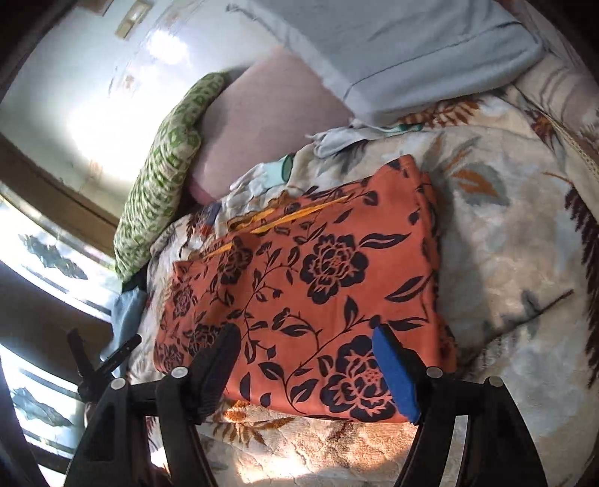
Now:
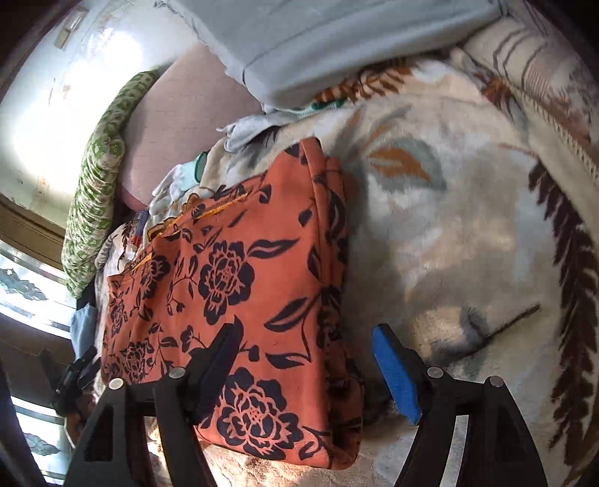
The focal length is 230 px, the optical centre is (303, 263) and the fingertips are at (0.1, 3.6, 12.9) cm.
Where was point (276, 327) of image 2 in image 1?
[397, 298]
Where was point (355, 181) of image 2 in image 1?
[443, 194]
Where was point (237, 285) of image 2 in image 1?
[349, 270]
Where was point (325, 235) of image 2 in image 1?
[430, 232]
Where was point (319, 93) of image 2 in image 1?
[404, 116]
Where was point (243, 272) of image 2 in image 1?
[356, 259]
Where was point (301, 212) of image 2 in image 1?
[410, 214]
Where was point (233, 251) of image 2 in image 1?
[342, 243]
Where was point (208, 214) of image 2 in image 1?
[304, 211]
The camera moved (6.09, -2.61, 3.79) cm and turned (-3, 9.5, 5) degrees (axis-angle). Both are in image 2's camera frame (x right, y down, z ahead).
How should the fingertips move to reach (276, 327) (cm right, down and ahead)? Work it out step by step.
Match in image 1: (397, 298)
Lens distortion: too large to triangulate
Depth by eye ≈ 13.5 cm
Right of the camera = (x - centre x) * depth / focal length = (276 - 303) * 13.5 / 230 = -1.6 cm
Down from the camera = (y - centre y) * depth / focal length = (327 - 263) * 13.5 / 230 = 3.8 cm
From the fingertips = (right, down, depth) - fingertips = (-1.6, 3.8, 13.5) - (0.1, 3.6, 12.9) = (-1.7, 0.2, 0.6) cm
Between the fingers? maybe
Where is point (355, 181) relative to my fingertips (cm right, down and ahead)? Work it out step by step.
Match in image 1: (443, 194)
Lens distortion: too large to triangulate
Depth by eye ≈ 17.8 cm
Right of the camera ≈ 4.3 cm
Down from the camera ≈ -6.7 cm
From the fingertips = (right, down, depth) - fingertips = (4.3, -6.7, 17.8) - (0.1, 3.6, 12.9) = (4.2, -10.3, 4.9) cm
Between the fingers? no
